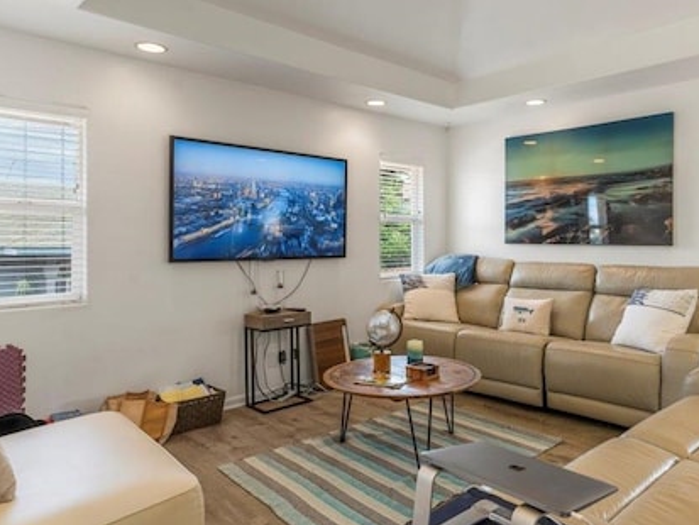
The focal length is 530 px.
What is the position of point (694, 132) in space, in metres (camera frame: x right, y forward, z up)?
(2.57, 3.58, 0.96)

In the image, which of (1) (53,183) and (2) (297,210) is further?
(2) (297,210)

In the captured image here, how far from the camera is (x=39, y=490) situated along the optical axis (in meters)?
1.90

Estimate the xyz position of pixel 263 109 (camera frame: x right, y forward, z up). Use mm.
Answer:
(-642, 4137, 1186)

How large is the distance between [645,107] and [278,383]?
3.62 m

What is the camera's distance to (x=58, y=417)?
3.32 m

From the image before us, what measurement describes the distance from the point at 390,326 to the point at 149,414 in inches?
60.3

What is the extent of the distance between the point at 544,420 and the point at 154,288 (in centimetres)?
276

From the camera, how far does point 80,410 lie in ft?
11.3

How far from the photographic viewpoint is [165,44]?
3268 mm

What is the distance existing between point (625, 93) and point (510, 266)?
68.3 inches

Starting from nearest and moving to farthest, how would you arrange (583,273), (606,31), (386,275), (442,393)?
(442,393) < (606,31) < (583,273) < (386,275)

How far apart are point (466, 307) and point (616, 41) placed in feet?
8.01

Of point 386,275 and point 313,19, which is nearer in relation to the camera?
point 313,19

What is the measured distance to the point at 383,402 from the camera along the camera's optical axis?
154 inches

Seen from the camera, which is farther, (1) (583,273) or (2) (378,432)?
(1) (583,273)

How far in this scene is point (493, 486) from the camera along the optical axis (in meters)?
1.11

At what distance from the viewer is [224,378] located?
403 centimetres

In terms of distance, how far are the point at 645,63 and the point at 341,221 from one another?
103 inches

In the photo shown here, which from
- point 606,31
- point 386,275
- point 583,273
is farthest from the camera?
point 386,275

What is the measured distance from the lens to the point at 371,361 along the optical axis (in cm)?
336

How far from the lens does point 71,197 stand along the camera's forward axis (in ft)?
11.2

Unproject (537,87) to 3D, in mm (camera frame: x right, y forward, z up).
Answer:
(1466, 3888, 1363)
